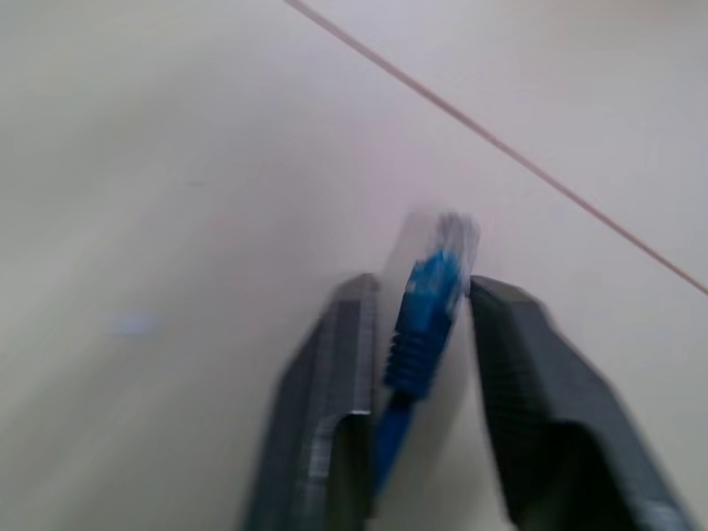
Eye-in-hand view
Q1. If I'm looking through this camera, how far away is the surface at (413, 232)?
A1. 0.108 m

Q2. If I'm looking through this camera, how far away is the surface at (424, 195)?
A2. 0.115 m

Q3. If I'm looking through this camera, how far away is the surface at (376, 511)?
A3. 0.078 m

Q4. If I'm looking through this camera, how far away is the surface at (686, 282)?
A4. 0.133 m

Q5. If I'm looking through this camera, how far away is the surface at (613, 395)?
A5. 0.064 m

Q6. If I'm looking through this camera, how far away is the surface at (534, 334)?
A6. 0.072 m

